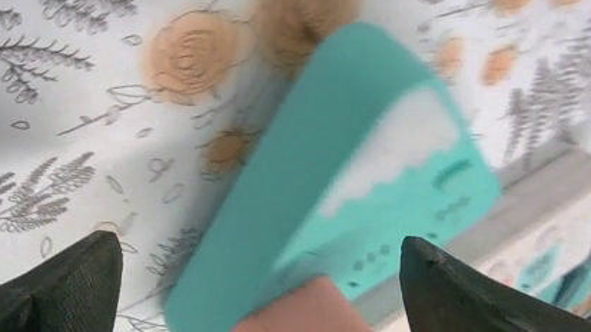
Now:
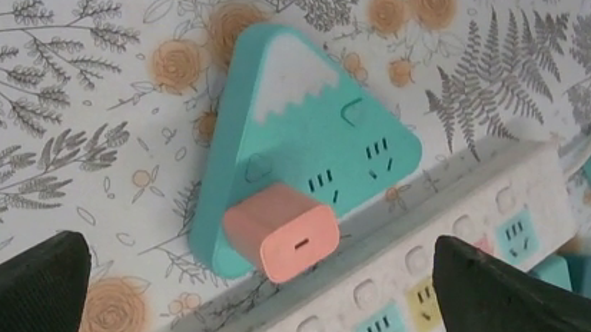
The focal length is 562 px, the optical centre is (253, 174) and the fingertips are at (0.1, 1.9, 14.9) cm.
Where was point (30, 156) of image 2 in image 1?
out of view
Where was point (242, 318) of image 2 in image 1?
out of view
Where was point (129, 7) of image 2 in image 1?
out of view
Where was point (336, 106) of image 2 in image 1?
[433, 173]
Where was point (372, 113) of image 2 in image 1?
[471, 174]
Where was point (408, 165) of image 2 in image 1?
[475, 215]
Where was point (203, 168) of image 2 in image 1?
[205, 215]
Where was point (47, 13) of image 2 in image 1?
out of view
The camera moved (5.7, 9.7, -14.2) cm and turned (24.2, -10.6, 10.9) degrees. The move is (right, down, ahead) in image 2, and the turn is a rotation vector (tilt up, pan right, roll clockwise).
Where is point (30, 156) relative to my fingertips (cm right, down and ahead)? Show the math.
Same point in image 1: out of view, so can't triangulate
Depth ≈ 28.1 cm
Right of the camera = (x - centre x) · depth / focal length = (30 - 253) · 28.1 / 562 = -11.2 cm
Down from the camera = (y - centre y) · depth / focal length = (156 - 174) · 28.1 / 562 = -0.9 cm
Offset = (right, down, depth) - fingertips = (-11.2, -0.9, 28.1) - (0.1, 1.9, 14.9) = (-11.3, -2.8, 13.2) cm
Between the fingers? no
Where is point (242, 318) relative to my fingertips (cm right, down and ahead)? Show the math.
Same point in image 1: out of view, so can't triangulate
Depth ≈ 32.6 cm
Right of the camera = (x - centre x) · depth / focal length = (242 - 253) · 32.6 / 562 = -0.6 cm
Down from the camera = (y - centre y) · depth / focal length = (318 - 174) · 32.6 / 562 = 8.4 cm
Offset = (right, down, depth) - fingertips = (-0.6, 8.4, 32.6) - (0.1, 1.9, 14.9) = (-0.7, 6.5, 17.7) cm
Between the fingers? no
